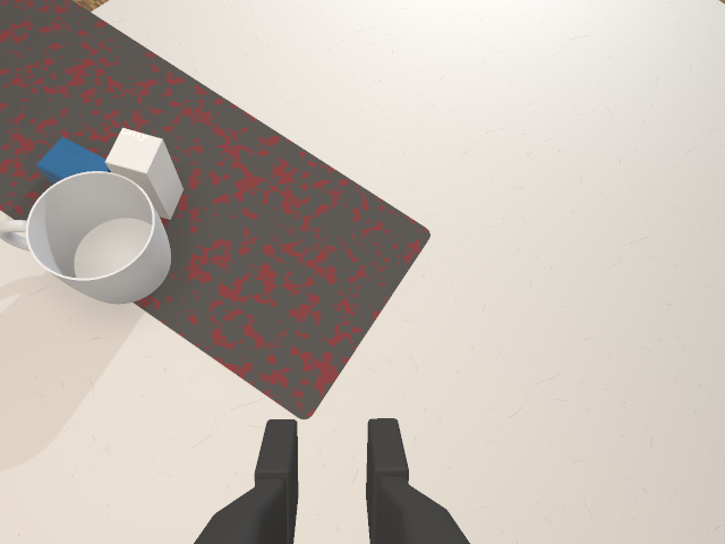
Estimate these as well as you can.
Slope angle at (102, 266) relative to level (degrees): 0
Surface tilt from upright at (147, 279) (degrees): 3
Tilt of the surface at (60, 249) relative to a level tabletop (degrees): 86
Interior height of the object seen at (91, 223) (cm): 8
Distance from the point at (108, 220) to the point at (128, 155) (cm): 9
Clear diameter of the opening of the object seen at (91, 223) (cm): 9
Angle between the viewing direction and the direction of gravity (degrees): 21
